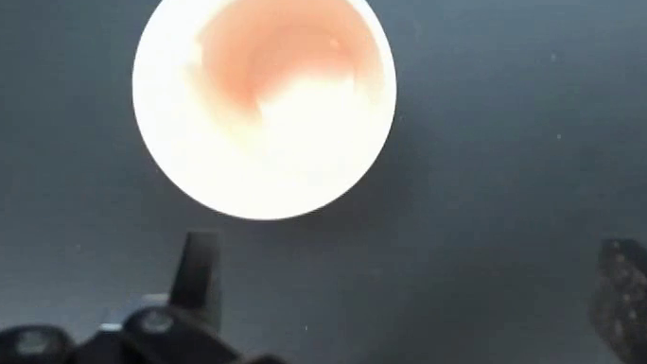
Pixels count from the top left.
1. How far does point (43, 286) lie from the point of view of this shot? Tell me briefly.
The depth of point (43, 286) is 42.7 cm.
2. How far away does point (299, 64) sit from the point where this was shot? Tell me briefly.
The camera is separated from point (299, 64) by 38.3 cm.
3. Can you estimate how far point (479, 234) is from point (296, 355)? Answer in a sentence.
The actual distance between point (296, 355) and point (479, 234) is close to 13.2 cm.
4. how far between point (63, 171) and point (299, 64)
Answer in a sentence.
The real-world distance between point (63, 171) and point (299, 64) is approximately 15.8 cm.
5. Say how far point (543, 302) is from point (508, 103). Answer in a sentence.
The real-world distance between point (543, 302) and point (508, 103) is approximately 11.7 cm.
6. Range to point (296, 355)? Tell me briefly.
The image puts point (296, 355) at a depth of 42.4 cm.
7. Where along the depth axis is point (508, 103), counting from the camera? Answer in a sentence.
From the look of it, point (508, 103) is 38.9 cm from the camera.
